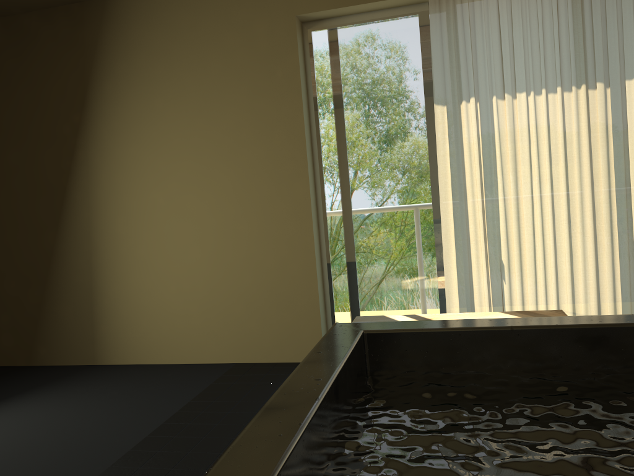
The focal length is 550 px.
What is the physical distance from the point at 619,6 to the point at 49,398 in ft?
13.6

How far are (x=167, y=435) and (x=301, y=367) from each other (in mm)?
1893

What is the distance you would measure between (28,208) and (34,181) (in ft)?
0.71

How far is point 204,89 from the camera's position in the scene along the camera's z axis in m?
3.79

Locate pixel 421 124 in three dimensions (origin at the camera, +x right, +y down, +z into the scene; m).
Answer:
(0.69, -0.70, 3.63)

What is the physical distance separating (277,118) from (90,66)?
148 cm

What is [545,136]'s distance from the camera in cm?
328

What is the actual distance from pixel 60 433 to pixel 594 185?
326 cm

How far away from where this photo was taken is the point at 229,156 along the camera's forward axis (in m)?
3.78

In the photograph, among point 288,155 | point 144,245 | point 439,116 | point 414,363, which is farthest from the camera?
point 144,245

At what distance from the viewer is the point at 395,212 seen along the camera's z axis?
3712 mm

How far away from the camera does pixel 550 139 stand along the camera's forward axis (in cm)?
326

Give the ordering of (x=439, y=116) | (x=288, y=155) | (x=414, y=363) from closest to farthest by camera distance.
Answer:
(x=414, y=363) → (x=439, y=116) → (x=288, y=155)

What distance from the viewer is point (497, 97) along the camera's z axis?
3.31 m

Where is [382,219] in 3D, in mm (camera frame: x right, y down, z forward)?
(449, -67, 3735)

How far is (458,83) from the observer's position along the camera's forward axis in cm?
336

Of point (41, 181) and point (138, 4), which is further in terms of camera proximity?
point (41, 181)

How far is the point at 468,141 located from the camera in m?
3.37

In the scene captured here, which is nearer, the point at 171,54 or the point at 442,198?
the point at 442,198

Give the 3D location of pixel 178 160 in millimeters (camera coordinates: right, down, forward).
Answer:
(-975, -484, 3870)

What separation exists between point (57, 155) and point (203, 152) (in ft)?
3.86

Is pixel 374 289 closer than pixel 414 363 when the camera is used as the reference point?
No

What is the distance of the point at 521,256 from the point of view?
3338 millimetres
